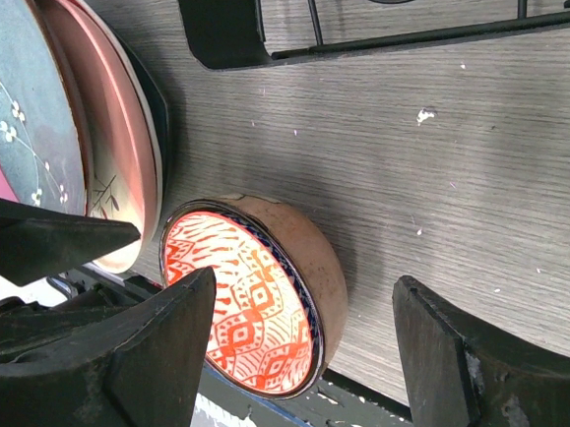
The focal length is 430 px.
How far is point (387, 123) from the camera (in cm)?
22.2
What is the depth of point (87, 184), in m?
0.278
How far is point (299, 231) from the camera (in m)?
0.227
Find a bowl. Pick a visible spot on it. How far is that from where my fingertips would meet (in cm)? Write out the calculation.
Where the fingertips would meet: at (301, 283), depth ~ 14.9 cm
Bowl: at (245, 235), depth ~ 21.7 cm
Ahead = object depth - fingertip depth = 21.7 - 14.9 = 6.8 cm
Right of the fingertips ~ -3.0 cm
Down from the fingertips ~ -1.6 cm
Straight-line distance = sqrt(ahead**2 + right**2 + down**2) = sqrt(6.8**2 + (-3.0)**2 + (-1.6)**2) = 7.6 cm
